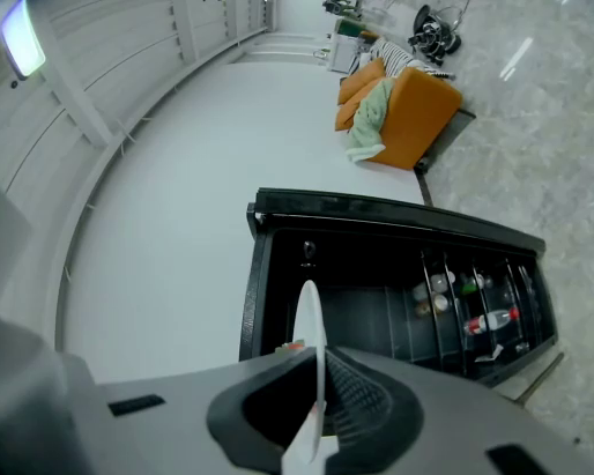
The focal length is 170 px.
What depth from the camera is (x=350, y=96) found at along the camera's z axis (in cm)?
129.8

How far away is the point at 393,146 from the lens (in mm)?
1011

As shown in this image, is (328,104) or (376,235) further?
(328,104)

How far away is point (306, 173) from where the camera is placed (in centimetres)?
108.8

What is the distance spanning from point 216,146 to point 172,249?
80.2 cm

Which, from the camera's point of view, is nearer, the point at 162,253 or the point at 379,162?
the point at 162,253

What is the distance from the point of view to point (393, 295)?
54.2cm

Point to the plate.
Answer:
(311,331)

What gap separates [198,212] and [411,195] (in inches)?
54.47

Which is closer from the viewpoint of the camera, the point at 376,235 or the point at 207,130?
the point at 376,235

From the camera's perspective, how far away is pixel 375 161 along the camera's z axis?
1164 mm

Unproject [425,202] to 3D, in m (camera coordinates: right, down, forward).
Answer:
(0.919, -0.276, 1.061)

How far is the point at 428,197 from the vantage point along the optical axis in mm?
1086

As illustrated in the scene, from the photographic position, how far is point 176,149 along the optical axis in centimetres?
121.2

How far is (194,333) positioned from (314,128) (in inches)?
61.81

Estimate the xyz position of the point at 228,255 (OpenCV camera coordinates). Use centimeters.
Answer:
(-34.5, 8.8, 85.7)

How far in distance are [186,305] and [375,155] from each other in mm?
1452

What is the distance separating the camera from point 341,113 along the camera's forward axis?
110.9cm
